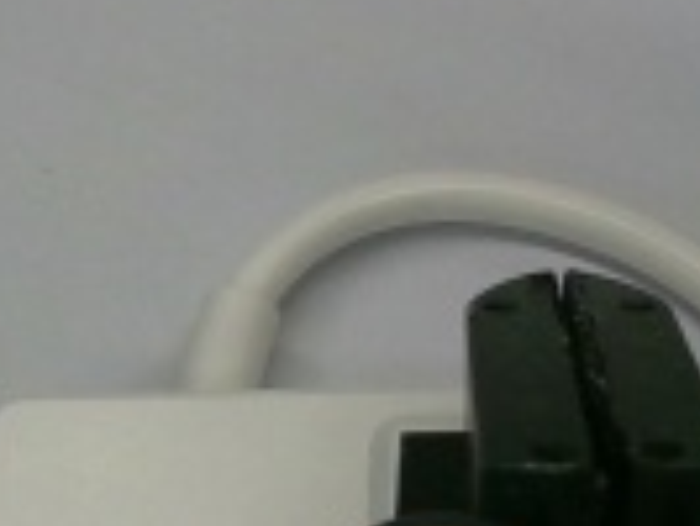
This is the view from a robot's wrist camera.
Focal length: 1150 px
(1) What depth would a depth sensor at the camera report for the surface at <407, 291>? Answer in a sentence.
Solution: I'd estimate 159 mm.
(2) Depth estimate for the surface at <18, 181>, please. Answer in a sentence.
Solution: The camera is 177 mm from the surface at <18, 181>.
(3) Between the surface at <228, 312> and the surface at <407, 291>, what's the distance? Answer in a sentence.
Solution: My estimate is 26 mm.
(4) How far back from the surface at <228, 312> is the surface at <550, 102> along the optical axis? Tell me briefly.
Solution: Close to 27 mm.
(5) what is distance of the surface at <660, 370> to the camera
Answer in a sentence.
Solution: It's 86 mm away.
(6) For this image, determine the depth of the surface at <260, 44>. Tell me briefly.
Solution: 189 mm from the camera.
